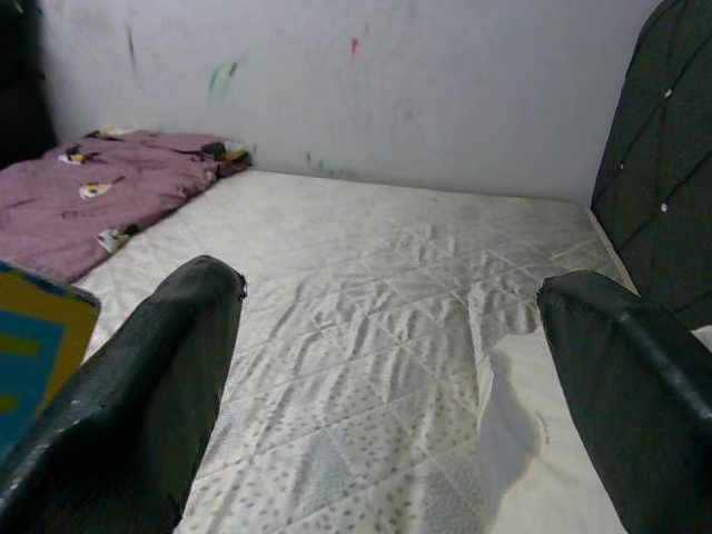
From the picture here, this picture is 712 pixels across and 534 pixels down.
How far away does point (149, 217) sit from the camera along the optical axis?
113.3 centimetres

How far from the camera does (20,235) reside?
1.028 meters

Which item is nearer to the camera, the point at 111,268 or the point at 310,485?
the point at 310,485

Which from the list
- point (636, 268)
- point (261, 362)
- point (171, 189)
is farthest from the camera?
point (171, 189)

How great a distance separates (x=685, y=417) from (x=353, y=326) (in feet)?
2.440

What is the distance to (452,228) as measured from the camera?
1.136 m

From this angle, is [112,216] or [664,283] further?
[112,216]

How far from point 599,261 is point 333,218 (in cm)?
62.9

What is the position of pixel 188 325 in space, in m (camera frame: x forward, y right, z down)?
(0.070, -0.026, 0.010)

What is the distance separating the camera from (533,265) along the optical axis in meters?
0.981

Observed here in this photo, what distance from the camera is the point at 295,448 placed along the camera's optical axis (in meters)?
0.579

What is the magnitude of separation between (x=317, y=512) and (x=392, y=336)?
0.326 m

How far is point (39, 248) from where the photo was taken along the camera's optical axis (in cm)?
97.0

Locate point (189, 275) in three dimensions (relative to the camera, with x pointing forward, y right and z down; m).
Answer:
(0.084, -0.031, 0.002)

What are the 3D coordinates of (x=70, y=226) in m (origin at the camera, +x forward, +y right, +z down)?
(1.061, -0.662, -0.087)

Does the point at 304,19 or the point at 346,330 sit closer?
the point at 346,330

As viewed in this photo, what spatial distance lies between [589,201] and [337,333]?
894 mm

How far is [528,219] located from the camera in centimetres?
118.0

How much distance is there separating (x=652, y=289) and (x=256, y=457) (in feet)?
2.452

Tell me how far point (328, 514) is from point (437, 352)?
320 millimetres

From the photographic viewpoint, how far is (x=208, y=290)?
8.1 cm

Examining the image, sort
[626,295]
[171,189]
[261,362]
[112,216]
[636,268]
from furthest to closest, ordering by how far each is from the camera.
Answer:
[171,189] → [112,216] → [636,268] → [261,362] → [626,295]

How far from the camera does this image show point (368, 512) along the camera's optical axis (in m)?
0.510
